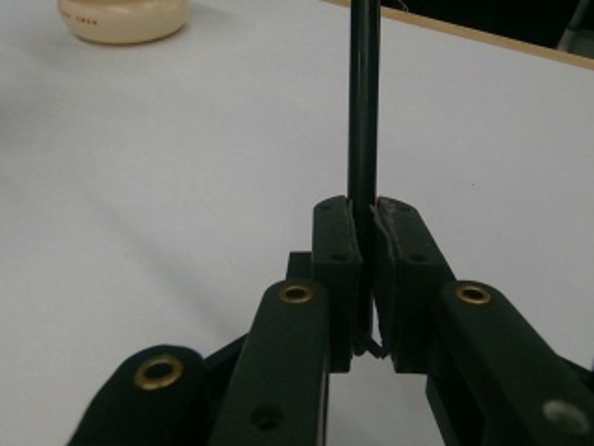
If I'm looking through this camera, how far away is the rod at (364, 112)? In cm, please. A rough figure will do. Say it as you would aloud. Answer: Eight centimetres.
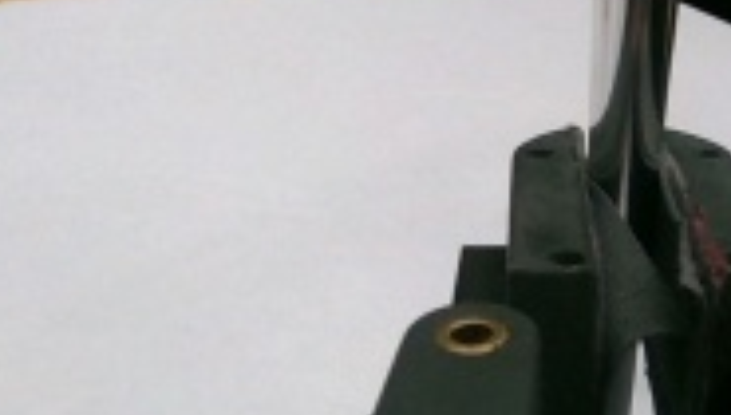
If I'm looking through this camera, how far away is the makeup brush at (634, 21)? In cm, please. A rough figure will do. Say it as you would aloud. Answer: Nine centimetres.
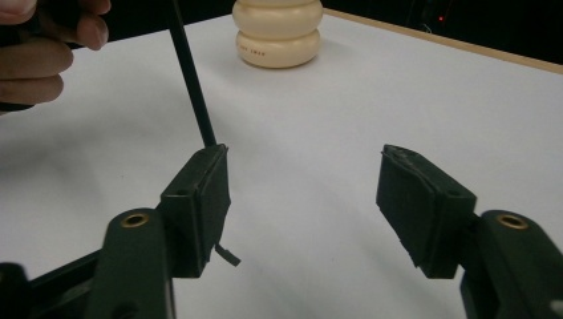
If I'm looking through this camera, how far away is the cup at (279, 32)? In cm, please. A rough figure will do. Say it as you would aloud. Answer: Thirty centimetres.
